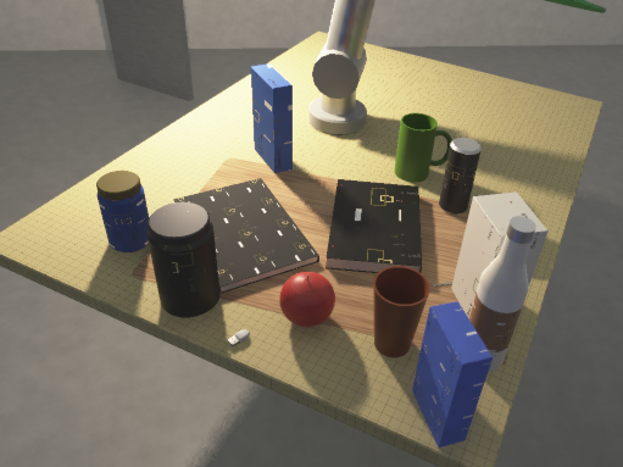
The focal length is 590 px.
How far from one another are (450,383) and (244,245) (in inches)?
17.06

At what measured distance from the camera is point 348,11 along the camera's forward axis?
1.104 m

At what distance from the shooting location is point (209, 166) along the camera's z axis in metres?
1.144

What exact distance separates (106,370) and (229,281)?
108.2 cm

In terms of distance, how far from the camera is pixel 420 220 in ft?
3.255

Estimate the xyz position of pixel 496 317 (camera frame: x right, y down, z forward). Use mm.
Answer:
(229, 104, 709)

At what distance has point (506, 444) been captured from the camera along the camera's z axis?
5.258 ft

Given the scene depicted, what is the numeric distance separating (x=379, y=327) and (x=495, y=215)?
0.212 m

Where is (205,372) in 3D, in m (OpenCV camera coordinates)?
(-0.313, 0.414, 1.788)

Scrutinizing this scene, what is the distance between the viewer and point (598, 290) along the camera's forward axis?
2.076 meters

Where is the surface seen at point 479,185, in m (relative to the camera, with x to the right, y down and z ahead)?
(0.328, -0.093, 1.117)

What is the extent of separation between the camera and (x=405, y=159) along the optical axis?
3.594ft

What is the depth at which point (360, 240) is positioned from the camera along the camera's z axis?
0.945 meters

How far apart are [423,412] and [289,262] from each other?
1.033ft

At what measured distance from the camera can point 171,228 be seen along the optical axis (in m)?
0.763

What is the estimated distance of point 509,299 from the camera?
687mm
